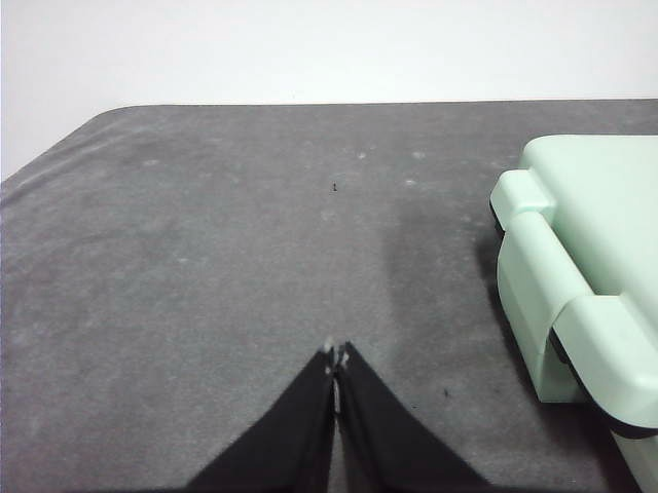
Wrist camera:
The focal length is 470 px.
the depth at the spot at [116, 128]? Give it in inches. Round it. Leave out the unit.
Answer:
24
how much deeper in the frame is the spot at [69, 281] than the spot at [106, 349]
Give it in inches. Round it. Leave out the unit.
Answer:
2
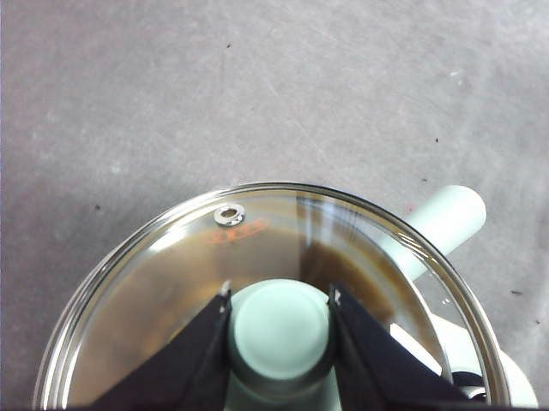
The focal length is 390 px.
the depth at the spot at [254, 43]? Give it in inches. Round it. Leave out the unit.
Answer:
17
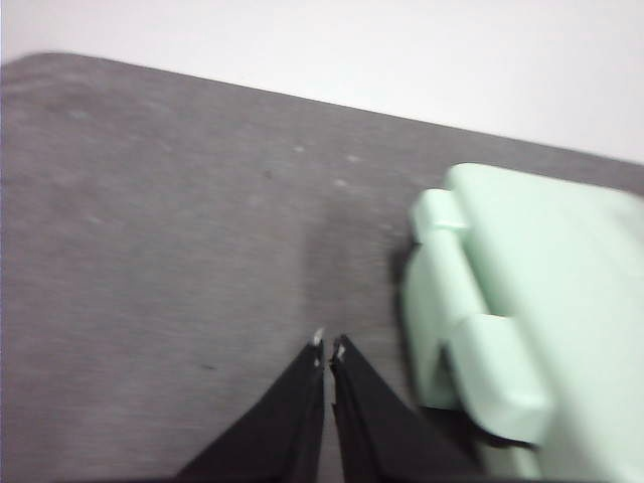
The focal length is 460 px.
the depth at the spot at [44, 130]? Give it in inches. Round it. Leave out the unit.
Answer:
17
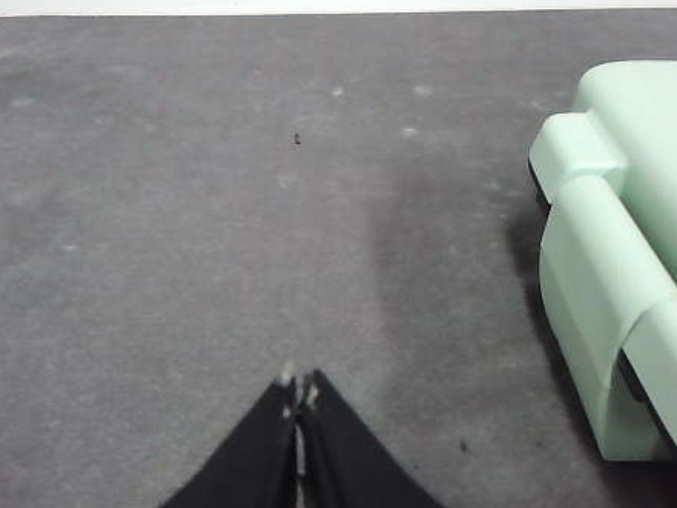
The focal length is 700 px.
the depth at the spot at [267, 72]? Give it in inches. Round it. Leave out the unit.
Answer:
22
